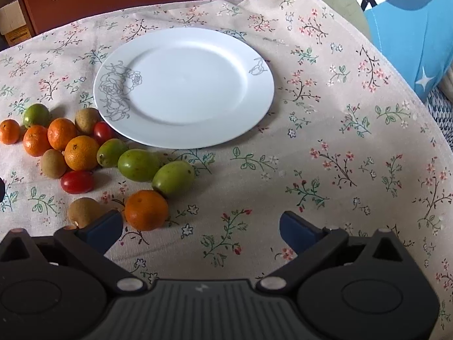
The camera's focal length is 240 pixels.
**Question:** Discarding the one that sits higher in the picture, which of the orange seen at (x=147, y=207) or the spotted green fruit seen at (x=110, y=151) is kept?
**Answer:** the orange

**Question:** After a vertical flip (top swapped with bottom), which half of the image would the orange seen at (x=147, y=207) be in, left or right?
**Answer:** left

